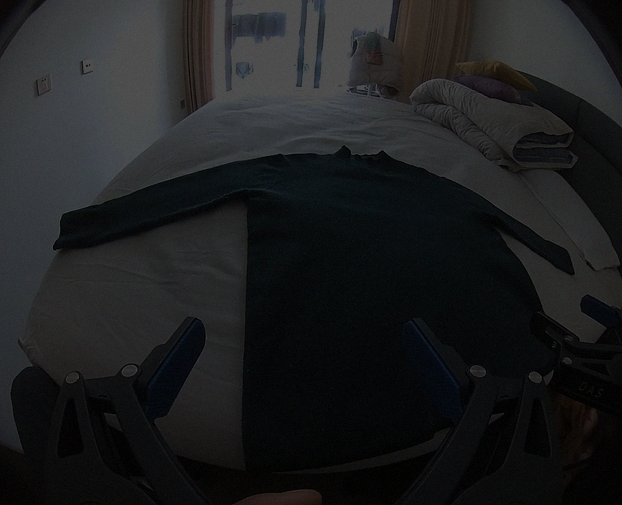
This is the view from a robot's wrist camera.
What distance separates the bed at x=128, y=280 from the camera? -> 27.8 cm
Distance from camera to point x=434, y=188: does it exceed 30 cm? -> Yes
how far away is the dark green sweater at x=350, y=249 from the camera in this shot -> 35.1 cm
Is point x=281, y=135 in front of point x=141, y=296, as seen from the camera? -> No
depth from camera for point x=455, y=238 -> 41.2 cm
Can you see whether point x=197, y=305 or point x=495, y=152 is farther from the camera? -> Point x=495, y=152
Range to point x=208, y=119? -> 79.5 cm
